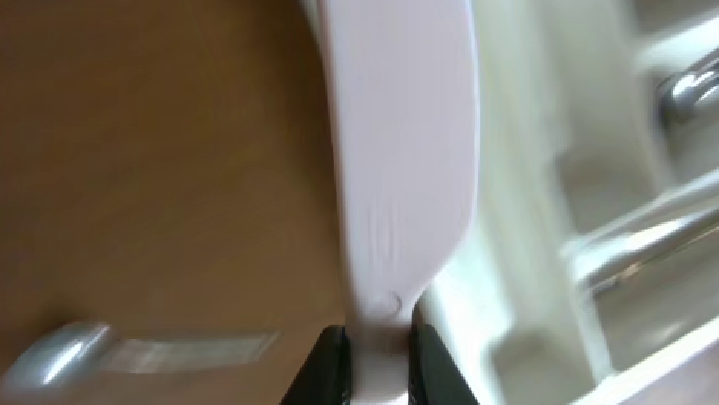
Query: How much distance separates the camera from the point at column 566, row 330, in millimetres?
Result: From the viewpoint of this photo, the point at column 566, row 330 is 326 mm away.
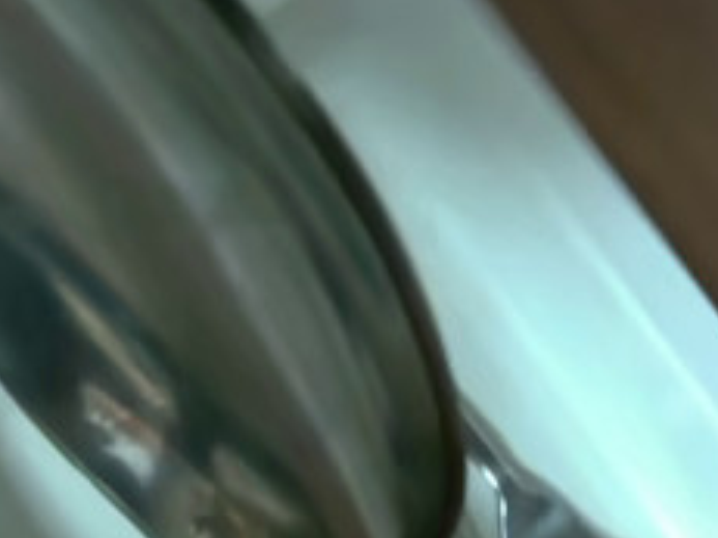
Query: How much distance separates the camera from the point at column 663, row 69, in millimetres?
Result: From the viewpoint of this photo, the point at column 663, row 69 is 395 mm away.
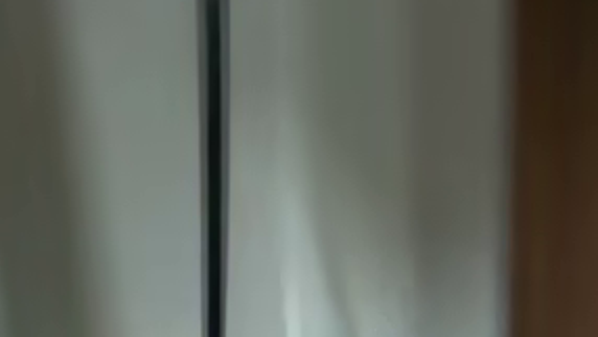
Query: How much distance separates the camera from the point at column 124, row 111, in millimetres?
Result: From the viewpoint of this photo, the point at column 124, row 111 is 163 mm away.
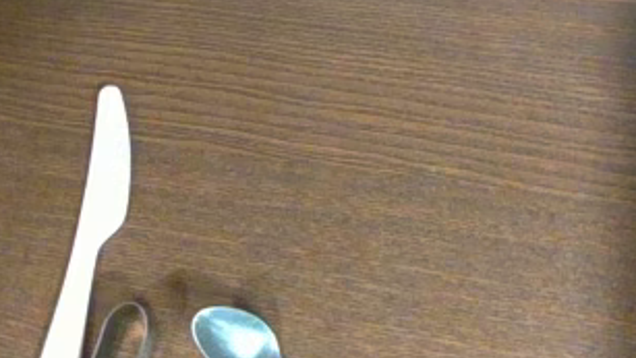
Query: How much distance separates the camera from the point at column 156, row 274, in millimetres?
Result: From the viewpoint of this photo, the point at column 156, row 274 is 320 mm away.
